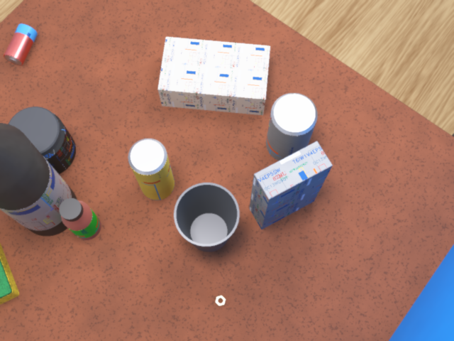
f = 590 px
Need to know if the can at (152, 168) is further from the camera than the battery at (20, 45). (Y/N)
N

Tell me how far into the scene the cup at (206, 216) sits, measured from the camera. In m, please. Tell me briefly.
Depth: 0.912 m.

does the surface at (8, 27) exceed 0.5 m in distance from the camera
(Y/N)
Y

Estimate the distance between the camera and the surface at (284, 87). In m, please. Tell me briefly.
Approximately 0.987 m.

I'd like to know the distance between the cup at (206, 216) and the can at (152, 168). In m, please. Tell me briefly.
That's roughly 0.151 m.

